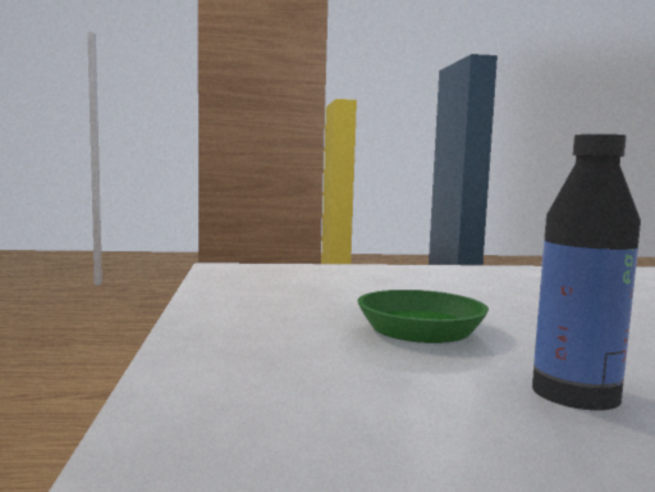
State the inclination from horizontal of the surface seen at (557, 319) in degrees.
90
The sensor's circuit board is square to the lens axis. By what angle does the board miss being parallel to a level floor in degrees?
82
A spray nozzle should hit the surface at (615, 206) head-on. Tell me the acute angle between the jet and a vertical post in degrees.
66
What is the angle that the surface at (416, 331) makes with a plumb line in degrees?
33
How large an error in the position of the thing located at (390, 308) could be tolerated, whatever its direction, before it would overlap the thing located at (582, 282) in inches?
3.1
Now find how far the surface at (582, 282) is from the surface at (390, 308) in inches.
9.4
